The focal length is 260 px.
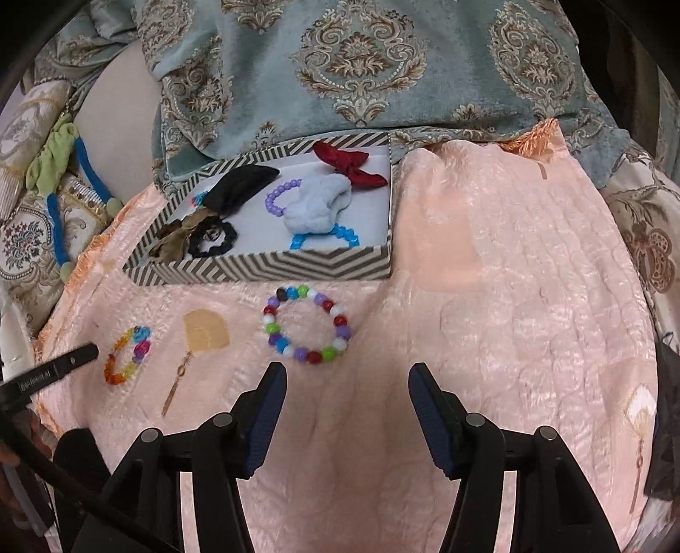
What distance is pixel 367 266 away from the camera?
190 millimetres

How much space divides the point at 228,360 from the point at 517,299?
224 mm

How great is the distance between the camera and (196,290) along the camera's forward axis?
24.3 cm

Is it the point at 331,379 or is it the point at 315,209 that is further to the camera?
the point at 315,209

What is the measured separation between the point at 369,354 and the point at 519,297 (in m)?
0.124

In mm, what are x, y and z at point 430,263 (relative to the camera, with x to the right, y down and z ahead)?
(71, -31, 200)

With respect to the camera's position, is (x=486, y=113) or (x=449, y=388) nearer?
(x=449, y=388)

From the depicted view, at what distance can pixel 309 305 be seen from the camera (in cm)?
19.9

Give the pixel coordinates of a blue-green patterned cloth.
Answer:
(361, 64)

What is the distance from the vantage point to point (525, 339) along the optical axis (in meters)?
0.145

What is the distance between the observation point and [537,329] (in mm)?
147

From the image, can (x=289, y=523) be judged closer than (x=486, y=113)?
Yes

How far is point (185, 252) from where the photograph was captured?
0.280 metres

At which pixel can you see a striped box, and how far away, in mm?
(276, 268), 206 mm

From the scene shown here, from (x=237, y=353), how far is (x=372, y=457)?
4.85 inches

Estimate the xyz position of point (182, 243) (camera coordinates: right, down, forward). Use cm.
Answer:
(-19.6, -7.2, 27.3)

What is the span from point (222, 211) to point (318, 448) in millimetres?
283

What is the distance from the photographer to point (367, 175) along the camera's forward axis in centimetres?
26.4

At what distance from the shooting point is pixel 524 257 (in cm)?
18.6

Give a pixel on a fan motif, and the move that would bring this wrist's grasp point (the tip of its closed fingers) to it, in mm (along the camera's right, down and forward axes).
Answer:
(204, 332), offset (-122, -10, 77)
